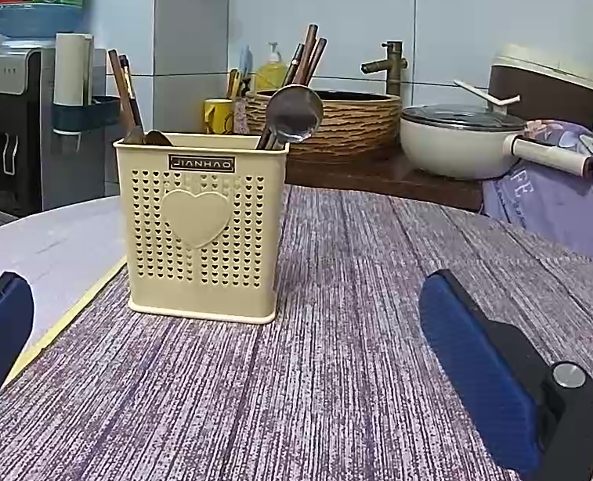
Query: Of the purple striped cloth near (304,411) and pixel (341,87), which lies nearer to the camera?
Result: The purple striped cloth near (304,411)
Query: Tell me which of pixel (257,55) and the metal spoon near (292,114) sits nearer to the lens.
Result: The metal spoon near (292,114)
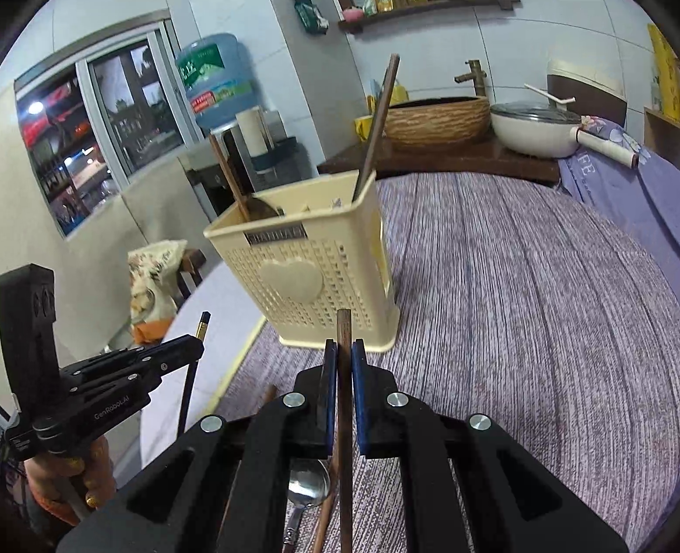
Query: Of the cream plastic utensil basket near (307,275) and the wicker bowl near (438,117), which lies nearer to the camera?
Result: The cream plastic utensil basket
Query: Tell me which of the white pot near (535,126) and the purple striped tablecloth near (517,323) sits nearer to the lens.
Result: The purple striped tablecloth
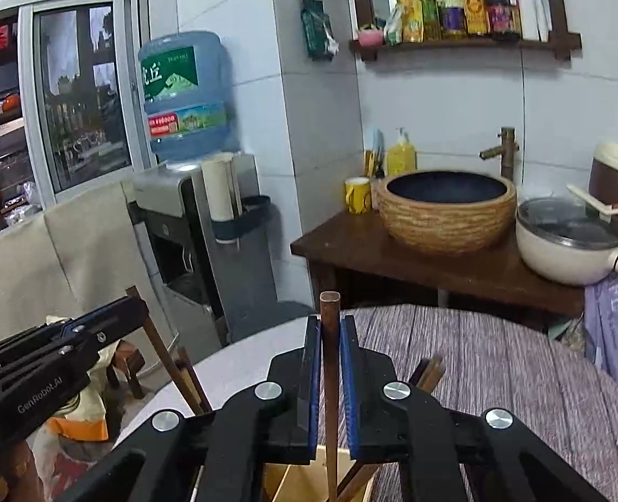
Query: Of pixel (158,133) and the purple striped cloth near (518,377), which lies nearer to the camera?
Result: The purple striped cloth near (518,377)
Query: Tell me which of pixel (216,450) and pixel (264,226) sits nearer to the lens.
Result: Pixel (216,450)
